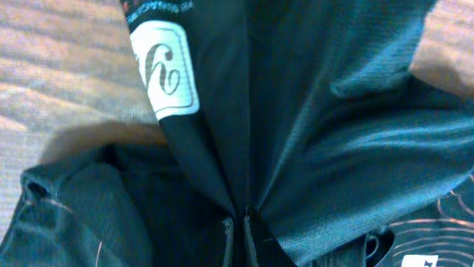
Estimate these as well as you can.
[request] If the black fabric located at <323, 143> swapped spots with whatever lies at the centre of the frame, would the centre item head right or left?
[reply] Right
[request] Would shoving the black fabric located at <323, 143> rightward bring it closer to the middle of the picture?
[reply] No
